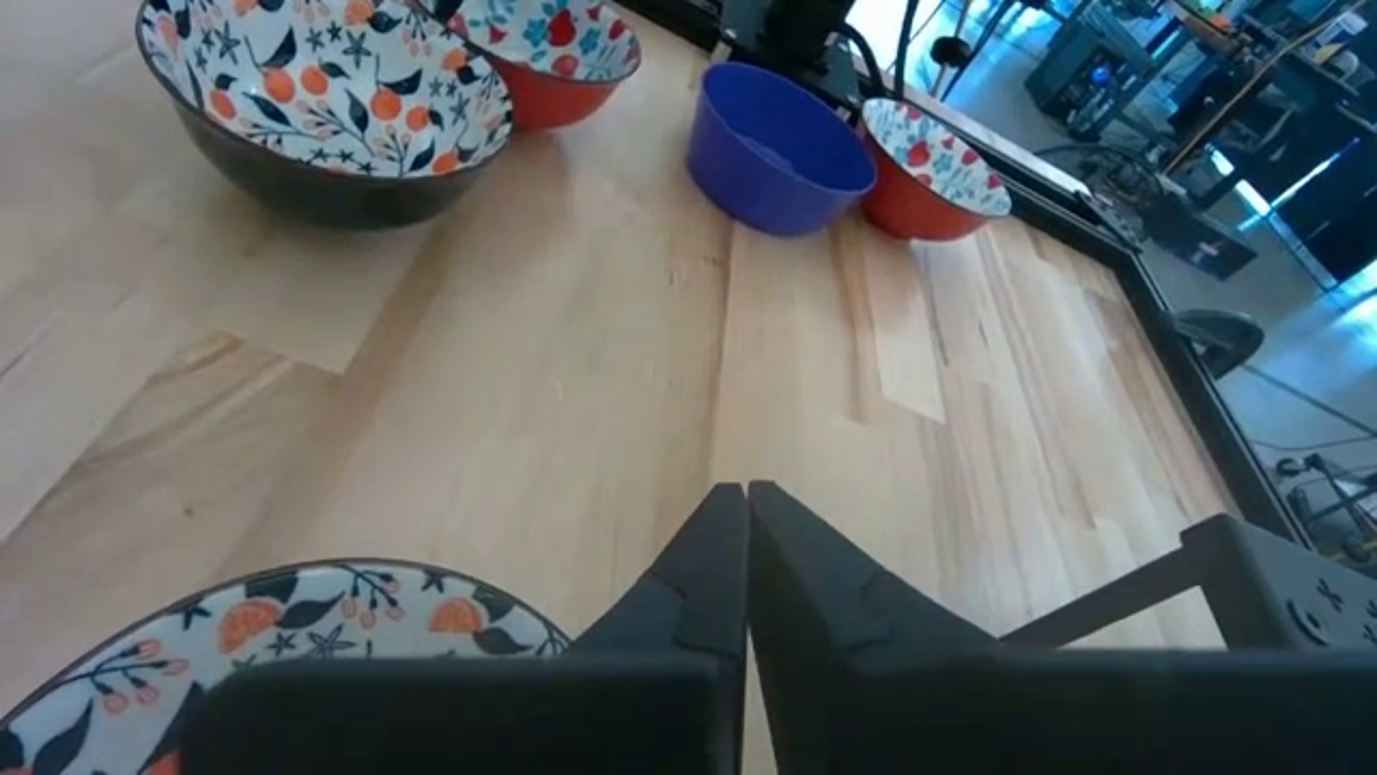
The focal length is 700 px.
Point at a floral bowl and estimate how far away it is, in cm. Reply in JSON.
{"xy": [341, 104], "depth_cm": 29.2}
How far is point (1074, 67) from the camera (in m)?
3.980
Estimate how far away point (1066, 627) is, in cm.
18.8
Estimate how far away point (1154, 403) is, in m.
0.507
